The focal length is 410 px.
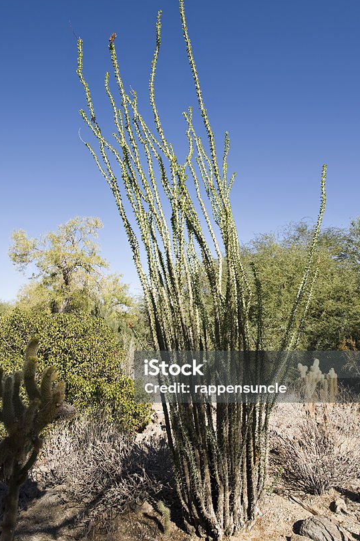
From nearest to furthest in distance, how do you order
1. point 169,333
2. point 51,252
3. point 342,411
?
point 169,333 < point 342,411 < point 51,252

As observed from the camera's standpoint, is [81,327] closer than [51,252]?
Yes

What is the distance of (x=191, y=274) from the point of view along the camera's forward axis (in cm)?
279

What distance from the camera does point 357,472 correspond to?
138 inches

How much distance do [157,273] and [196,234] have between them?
1.18 ft

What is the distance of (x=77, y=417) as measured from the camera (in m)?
4.93

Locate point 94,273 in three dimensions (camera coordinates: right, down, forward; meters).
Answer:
(-3.76, 0.12, 17.98)

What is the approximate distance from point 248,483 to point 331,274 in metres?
10.7

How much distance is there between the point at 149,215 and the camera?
266 cm

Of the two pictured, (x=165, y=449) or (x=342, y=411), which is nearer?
(x=165, y=449)

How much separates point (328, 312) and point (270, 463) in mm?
8385

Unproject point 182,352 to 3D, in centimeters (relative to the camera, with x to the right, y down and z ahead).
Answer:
(1, 52, 261)

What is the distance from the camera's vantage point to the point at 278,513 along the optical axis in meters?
3.04

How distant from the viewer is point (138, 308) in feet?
48.0

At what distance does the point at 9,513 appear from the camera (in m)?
2.39

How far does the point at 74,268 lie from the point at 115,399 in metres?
13.5

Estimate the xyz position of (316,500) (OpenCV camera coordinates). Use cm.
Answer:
(108, 182, 326)

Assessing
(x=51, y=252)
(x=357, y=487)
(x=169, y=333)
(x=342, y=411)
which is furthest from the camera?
(x=51, y=252)

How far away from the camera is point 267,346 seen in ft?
25.7

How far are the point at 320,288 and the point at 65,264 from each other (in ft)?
36.1

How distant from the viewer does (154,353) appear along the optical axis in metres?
2.74

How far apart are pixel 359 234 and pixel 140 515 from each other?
15.3 m

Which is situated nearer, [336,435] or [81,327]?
[336,435]
